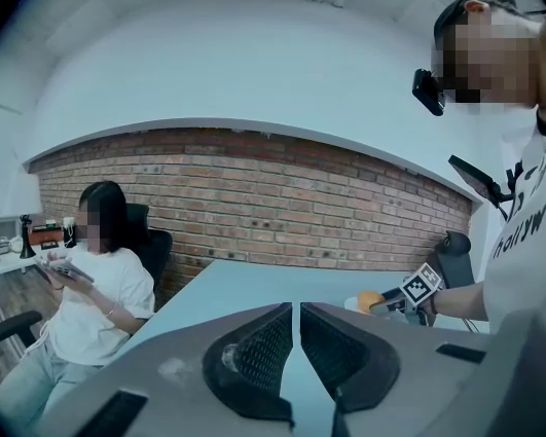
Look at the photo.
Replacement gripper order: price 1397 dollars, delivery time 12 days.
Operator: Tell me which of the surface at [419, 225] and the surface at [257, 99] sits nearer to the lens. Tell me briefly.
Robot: Should be the surface at [257, 99].
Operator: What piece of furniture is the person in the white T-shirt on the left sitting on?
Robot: Chair
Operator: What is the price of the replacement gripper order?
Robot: The replacement gripper order is priced at 1397 dollars.
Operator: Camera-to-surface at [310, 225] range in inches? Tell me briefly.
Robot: Around 31.1 inches.
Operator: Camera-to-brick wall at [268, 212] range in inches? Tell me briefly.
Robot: I'd say 31.1 inches.
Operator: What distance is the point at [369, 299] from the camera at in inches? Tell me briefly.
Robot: About 15.4 inches from the camera.
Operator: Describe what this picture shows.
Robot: A wide-angle view over a light blue table shows black gripper fingers in front, a seated person with long dark hair on the left, a person on the right holding a device with a black-and-white square marker, and a brick wall behind.
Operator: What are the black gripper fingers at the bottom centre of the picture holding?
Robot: Nothing
